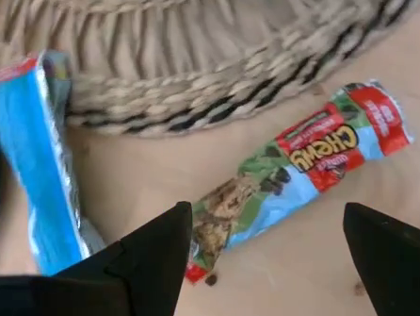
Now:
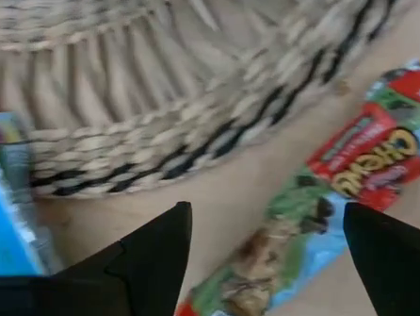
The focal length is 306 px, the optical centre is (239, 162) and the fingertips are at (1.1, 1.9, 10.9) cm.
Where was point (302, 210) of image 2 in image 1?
[264, 173]
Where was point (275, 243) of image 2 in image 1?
[239, 193]
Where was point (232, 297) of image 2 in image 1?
[198, 228]
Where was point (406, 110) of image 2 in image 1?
[353, 113]
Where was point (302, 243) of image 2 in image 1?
[261, 200]
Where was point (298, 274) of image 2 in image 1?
[253, 223]
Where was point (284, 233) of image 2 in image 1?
[248, 187]
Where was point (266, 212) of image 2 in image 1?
[239, 169]
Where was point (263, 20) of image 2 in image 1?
[268, 25]
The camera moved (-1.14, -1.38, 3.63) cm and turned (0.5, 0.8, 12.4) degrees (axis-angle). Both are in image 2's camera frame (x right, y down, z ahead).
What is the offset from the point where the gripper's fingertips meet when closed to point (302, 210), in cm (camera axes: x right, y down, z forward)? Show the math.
Same point in image 1: (264, 173)
Lens distortion: small
Without the rotation = (264, 173) rotated by (-0.5, -0.8, -12.4) degrees = (262, 170)
Disparity in x = 262 - 302 = -40 px
Pixels from centre = 262 - 239 = 23 px
Depth = (focal length * move right - pixels from centre * move ahead) / disparity = (306 * (-1.14) - 23 * 3.63) / (-40) = (-348.84 - 83.49) / (-40) = -432.33 / (-40) = 10.8 cm
Right of the camera = (x - centre x) * depth / focal length = (302 - 239) * 10.8 / 306 = 2.2 cm
Down from the camera = (y - centre y) * depth / focal length = (210 - 162) * 10.8 / 306 = 1.7 cm
Offset = (right, down, depth) - fingertips = (2.2, 1.7, 10.8) - (1.1, 1.9, 10.9) = (1.1, -0.2, -0.1) cm
Between the fingers? yes
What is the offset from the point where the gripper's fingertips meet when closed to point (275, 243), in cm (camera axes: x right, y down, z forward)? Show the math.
Same point in image 1: (239, 193)
Lens distortion: small
Without the rotation = (239, 193) rotated by (-0.5, -0.8, -12.4) degrees = (242, 195)
Disparity in y = 195 - 243 = -48 px
Pixels from centre = 195 - 162 = 33 px
Depth = (focal length * move down - pixels from centre * move ahead) / disparity = (306 * (-1.38) - 33 * 3.63) / (-48) = (-422.28 - 119.79) / (-48) = -542.07 / (-48) = 11.3 cm
Right of the camera = (x - centre x) * depth / focal length = (275 - 239) * 11.3 / 306 = 1.3 cm
Down from the camera = (y - centre y) * depth / focal length = (243 - 162) * 11.3 / 306 = 3.0 cm
Offset = (right, down, depth) - fingertips = (1.3, 3.0, 11.3) - (1.1, 1.9, 10.9) = (0.2, 1.1, 0.4) cm
Between the fingers? maybe
